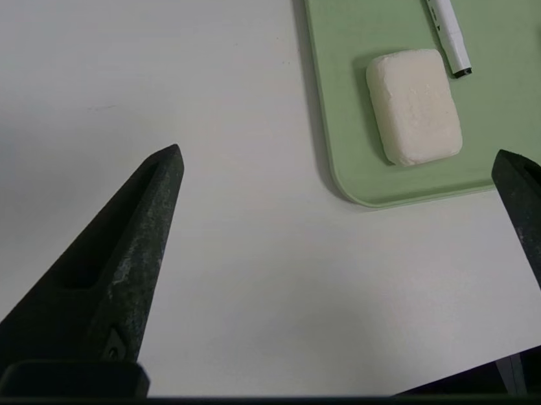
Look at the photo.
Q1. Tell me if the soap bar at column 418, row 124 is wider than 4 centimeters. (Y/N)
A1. Y

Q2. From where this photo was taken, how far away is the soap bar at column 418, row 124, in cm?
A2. It's 31.0 centimeters away.

